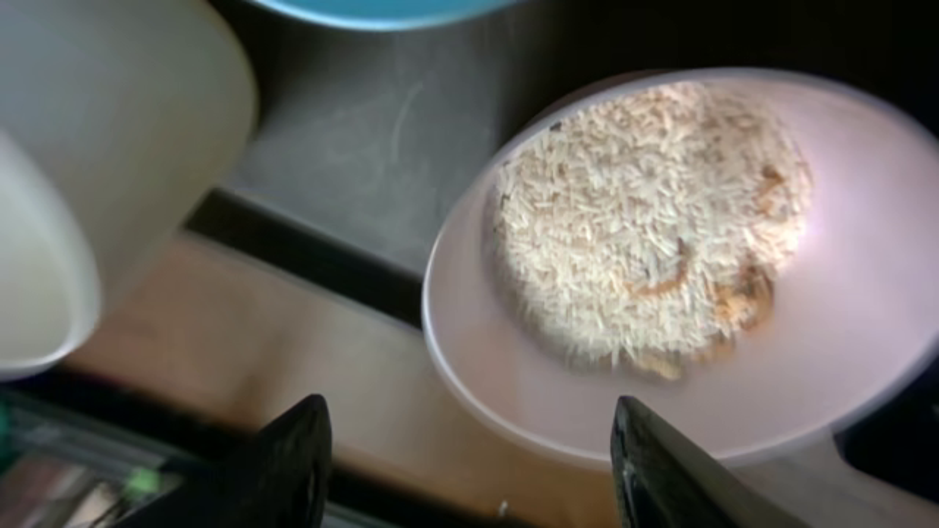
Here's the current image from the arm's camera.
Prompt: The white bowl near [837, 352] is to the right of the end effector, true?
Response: Yes

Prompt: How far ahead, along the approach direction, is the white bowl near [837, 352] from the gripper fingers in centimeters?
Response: 3.2 centimeters

